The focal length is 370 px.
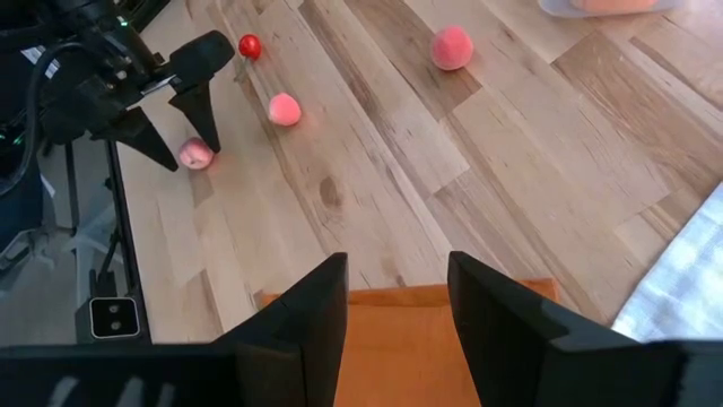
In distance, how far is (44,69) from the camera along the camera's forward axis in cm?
27.3

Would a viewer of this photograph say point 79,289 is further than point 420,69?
Yes

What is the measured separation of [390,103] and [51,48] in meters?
0.259

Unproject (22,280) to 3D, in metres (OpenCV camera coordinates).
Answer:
(-1.376, 0.303, 1.447)

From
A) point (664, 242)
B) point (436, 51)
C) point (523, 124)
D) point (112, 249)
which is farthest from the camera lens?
point (112, 249)

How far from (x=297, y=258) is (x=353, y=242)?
5.6cm

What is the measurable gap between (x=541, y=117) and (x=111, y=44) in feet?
1.037

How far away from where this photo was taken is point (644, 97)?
235mm

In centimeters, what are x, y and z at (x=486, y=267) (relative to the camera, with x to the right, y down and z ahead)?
(2.9, 1.6, 9.3)

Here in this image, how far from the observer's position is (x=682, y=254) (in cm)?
20.6

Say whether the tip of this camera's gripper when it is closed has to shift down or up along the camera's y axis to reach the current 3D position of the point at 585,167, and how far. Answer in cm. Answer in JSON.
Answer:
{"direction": "up", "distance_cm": 4.2}

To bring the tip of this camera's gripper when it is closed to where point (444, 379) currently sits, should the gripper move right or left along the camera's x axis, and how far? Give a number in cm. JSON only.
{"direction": "right", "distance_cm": 3.8}

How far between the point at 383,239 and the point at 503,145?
114 millimetres

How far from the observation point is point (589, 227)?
23.1cm

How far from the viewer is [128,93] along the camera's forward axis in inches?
11.81

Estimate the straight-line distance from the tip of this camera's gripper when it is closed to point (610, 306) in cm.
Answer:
17.4

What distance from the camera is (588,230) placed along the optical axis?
23.1 cm

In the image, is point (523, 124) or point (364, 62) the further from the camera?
point (364, 62)

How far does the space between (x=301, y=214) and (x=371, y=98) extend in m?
0.122

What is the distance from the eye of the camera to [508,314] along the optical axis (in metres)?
0.069

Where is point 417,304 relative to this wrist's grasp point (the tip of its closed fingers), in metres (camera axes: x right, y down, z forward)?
(0.024, 0.053, 0.154)

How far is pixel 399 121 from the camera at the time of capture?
314mm

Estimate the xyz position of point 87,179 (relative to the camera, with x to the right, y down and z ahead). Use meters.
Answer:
(-1.670, -0.149, 2.163)

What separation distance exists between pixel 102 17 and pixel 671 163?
399mm

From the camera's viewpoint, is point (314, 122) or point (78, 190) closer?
point (314, 122)

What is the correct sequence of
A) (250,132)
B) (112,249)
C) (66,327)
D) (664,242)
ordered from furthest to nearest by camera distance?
(66,327) > (112,249) > (250,132) > (664,242)

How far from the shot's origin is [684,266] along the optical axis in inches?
8.02
